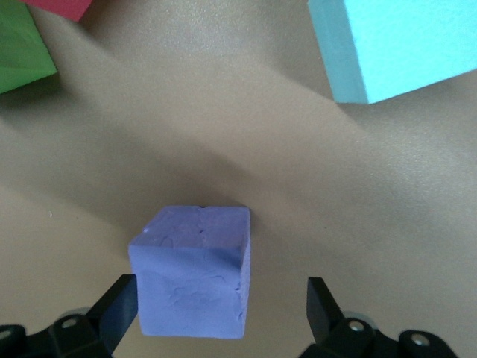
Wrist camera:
Question: A mislabeled point sits on the blue cube @ x=386, y=48 although it was supposed to mark the purple block @ x=189, y=256. Is the mistake an offset to the right or left?
Answer: right

Question: If the photo were rotated 180 degrees, which side of the purple block @ x=189, y=256 would the blue cube @ x=386, y=48 be on, left or right?
Answer: left

